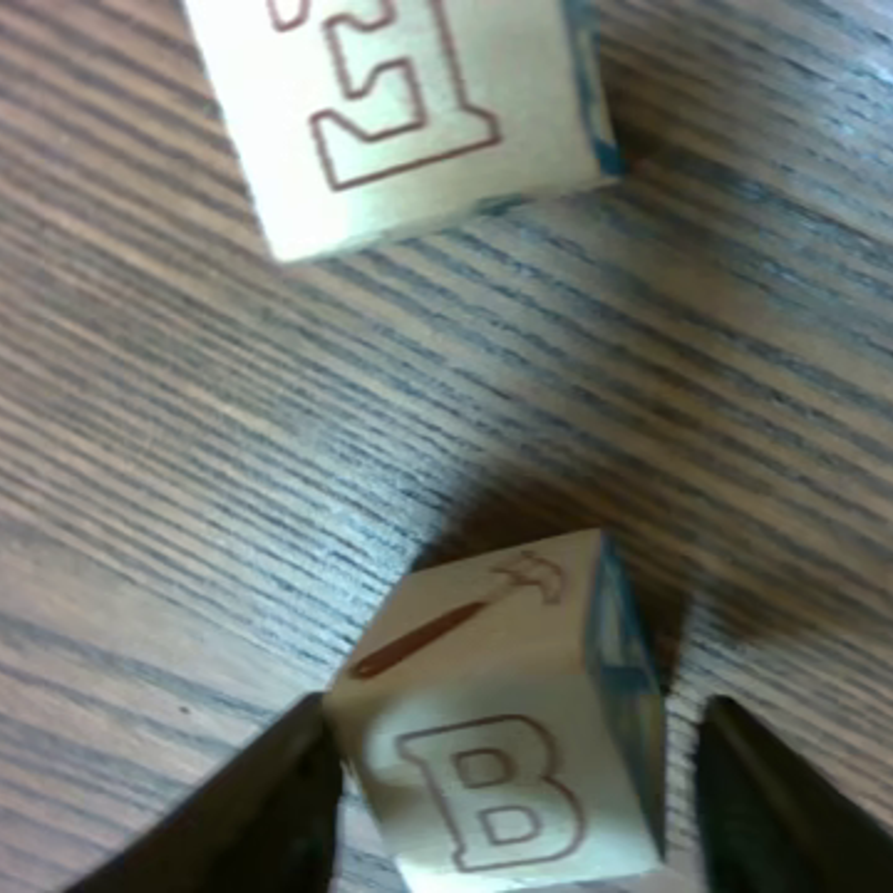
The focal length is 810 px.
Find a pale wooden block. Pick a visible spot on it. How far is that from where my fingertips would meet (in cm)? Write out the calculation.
Where the fingertips would meet: at (512, 738), depth ≈ 9.5 cm
Pale wooden block: at (413, 107), depth ≈ 6.5 cm
Ahead = object depth − fingertip depth = 6.5 − 9.5 = -3.0 cm
Right of the fingertips ≈ -0.8 cm
Down from the fingertips ≈ -6.2 cm
Total distance = √(ahead² + right² + down²) = √((-3.0)² + (-0.8)² + (-6.2)²) = 6.9 cm
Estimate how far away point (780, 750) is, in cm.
7.6
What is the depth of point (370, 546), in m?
0.114
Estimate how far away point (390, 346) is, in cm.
10.4
